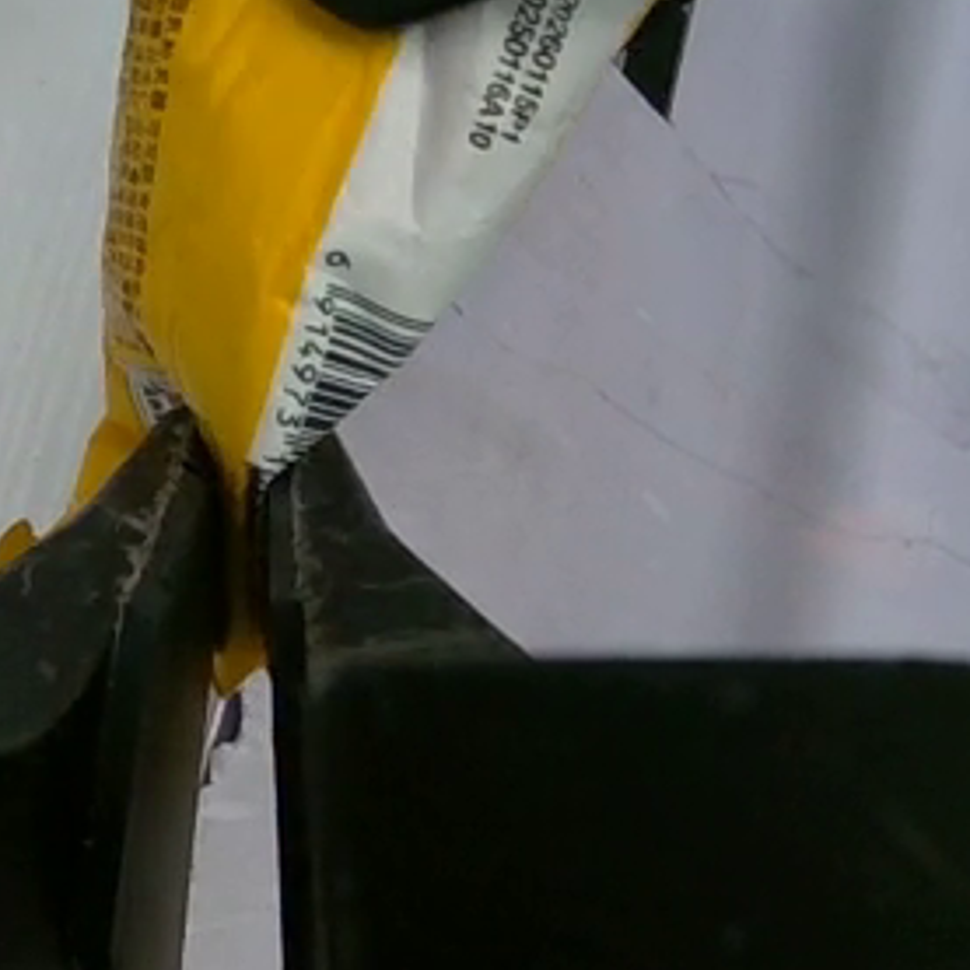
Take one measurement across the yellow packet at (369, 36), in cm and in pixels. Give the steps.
Real size: about 4.4 cm
Edge pixels: (130, 19), (612, 54)
Apparent size = sqrt((612 - 130)^2 + (54 - 19)^2) = 483 px
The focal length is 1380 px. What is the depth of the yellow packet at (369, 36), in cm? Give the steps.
Depth = focal length * real size / apparent size = 1380 * 4.4 / 483 = 12.6 cm
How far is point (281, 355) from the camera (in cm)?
12.7
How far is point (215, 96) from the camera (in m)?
0.125
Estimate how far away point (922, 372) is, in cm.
57.4
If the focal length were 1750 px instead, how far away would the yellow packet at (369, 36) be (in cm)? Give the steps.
Depth = focal length * real size / apparent size = 1750 * 4.4 / 483 = 15.9 cm
